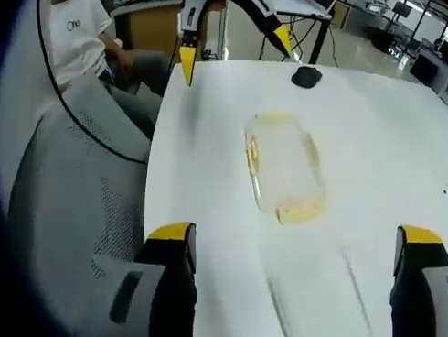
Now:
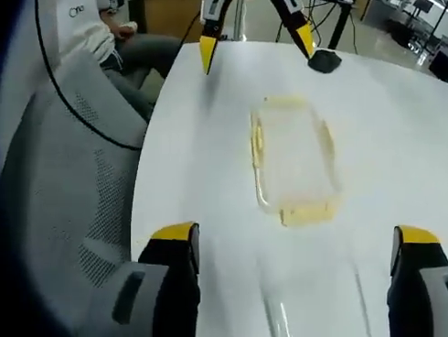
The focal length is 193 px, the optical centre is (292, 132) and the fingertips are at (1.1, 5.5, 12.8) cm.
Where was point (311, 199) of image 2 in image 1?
[302, 201]
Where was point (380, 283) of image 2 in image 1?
[371, 270]
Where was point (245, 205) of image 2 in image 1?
[245, 207]
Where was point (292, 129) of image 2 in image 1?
[281, 141]
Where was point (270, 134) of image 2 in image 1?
[262, 145]
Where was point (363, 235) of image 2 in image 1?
[352, 230]
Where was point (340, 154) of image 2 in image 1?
[325, 161]
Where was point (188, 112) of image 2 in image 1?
[186, 128]
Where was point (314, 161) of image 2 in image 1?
[302, 168]
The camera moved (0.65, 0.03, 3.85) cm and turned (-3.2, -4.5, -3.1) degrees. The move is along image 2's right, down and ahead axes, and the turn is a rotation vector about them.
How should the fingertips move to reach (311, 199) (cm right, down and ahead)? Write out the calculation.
Match in image 1: (302, 201)
Lens distortion: small
Without the rotation = (302, 201) rotated by (3.2, 4.5, 3.1) degrees = (314, 190)
Disparity in y = 190 - 199 = -9 px, too small to triangulate
Depth by eye ≈ 23.0 cm
Right of the camera ≈ 2.3 cm
Down from the camera ≈ 8.3 cm
Offset = (right, down, depth) - fingertips = (2.3, 8.3, 23.0) - (1.1, 5.5, 12.8) = (1.2, 2.8, 10.2) cm
Would closing now pinch that exact spot? no
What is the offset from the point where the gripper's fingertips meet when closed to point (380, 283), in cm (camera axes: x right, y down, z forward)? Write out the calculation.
Match in image 1: (371, 270)
Lens distortion: too large to triangulate
Depth by eye ≈ 16.9 cm
Right of the camera ≈ 11.1 cm
Down from the camera ≈ 19.0 cm
Offset = (right, down, depth) - fingertips = (11.1, 19.0, 16.9) - (1.1, 5.5, 12.8) = (10.0, 13.5, 4.1) cm
Would closing now pinch that exact spot? no
